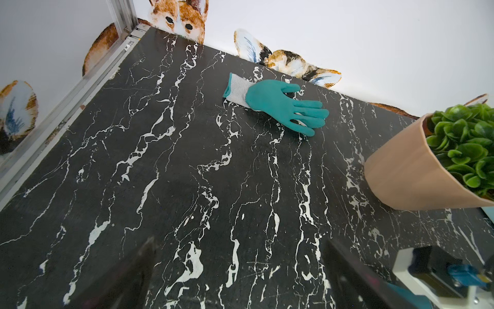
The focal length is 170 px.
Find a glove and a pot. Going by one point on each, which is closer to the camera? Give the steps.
Glove: at (280, 106), depth ≈ 35.2 cm
Pot: at (405, 173), depth ≈ 26.3 cm
Compare the depths: 26.3 < 35.2
Closer: pot
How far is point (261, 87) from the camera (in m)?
0.362
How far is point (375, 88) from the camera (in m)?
0.466
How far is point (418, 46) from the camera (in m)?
0.381
